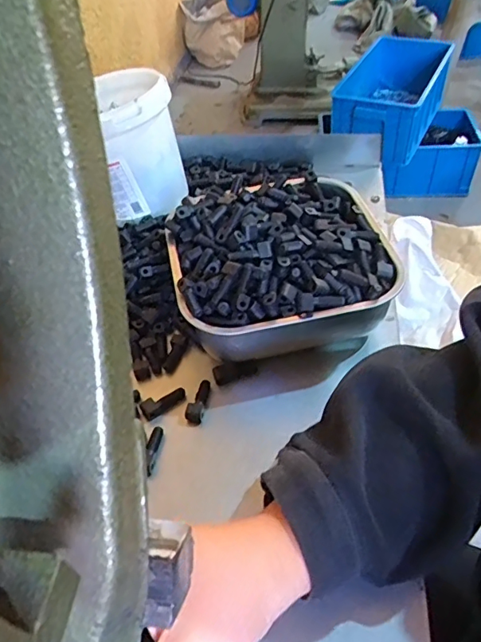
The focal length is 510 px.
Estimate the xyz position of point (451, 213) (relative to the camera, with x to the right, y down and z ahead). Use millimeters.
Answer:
(881, -451, 2133)

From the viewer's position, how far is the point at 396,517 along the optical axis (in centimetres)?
26.8

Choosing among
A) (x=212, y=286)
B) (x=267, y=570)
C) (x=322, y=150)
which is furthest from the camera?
(x=322, y=150)

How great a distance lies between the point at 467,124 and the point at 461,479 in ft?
6.550

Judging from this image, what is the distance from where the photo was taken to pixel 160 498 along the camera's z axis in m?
0.355

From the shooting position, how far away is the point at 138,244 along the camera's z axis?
51.4cm

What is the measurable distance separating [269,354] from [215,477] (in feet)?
0.343

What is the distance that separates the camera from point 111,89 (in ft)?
1.779

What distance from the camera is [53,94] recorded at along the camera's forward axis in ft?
0.292

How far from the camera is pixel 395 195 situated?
6.587 ft

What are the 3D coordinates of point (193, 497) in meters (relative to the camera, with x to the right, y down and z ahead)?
(-0.032, 0.123, 0.355)

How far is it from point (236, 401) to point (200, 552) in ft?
0.598

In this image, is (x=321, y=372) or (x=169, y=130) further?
(x=169, y=130)

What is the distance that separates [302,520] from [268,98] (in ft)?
8.900

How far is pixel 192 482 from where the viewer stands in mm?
362

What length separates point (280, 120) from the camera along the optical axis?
2461 mm

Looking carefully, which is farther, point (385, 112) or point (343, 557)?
point (385, 112)

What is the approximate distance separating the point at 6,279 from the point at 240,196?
0.372 m

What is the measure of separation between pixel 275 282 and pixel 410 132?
1577mm

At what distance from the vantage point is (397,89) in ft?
6.566

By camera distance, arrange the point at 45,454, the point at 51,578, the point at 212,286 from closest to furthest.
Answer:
the point at 51,578 → the point at 45,454 → the point at 212,286

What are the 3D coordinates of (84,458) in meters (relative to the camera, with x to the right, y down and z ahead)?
(-0.035, 0.030, 0.113)

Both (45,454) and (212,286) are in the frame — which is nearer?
(45,454)
